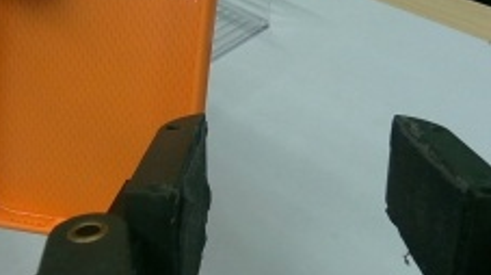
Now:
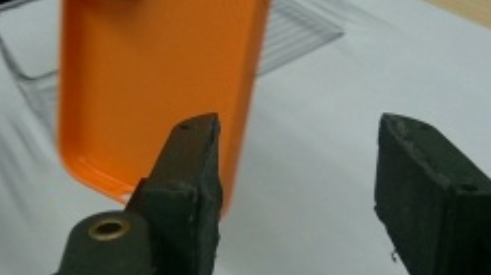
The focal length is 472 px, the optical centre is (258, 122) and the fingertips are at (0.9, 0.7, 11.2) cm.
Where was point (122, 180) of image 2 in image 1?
[42, 214]
